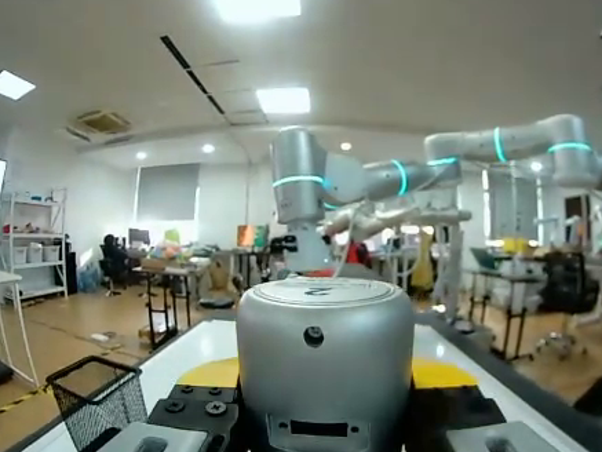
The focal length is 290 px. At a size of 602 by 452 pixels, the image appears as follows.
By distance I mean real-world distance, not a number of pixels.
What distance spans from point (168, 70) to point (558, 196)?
250.92 inches

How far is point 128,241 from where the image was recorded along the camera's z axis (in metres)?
4.979

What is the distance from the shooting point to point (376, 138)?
423.2 centimetres

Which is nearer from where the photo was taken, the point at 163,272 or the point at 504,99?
the point at 163,272

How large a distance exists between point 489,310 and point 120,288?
5889 mm

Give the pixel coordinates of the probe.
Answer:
[325, 349]

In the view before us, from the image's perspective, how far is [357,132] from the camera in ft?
13.449

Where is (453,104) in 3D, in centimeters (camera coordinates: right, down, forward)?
(181.8, -151.4, 298.1)

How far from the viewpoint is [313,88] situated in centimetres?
301.6

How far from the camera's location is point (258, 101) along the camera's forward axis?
11.022ft

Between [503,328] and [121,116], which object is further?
[121,116]

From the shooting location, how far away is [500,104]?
2.719 meters

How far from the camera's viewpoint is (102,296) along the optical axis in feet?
12.584

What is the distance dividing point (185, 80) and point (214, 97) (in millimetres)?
506

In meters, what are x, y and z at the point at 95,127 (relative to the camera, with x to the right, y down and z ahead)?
(-3.162, -1.498, 3.455)

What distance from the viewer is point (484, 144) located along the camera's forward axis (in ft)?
2.189

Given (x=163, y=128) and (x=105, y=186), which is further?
(x=105, y=186)

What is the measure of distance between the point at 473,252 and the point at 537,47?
2050 millimetres
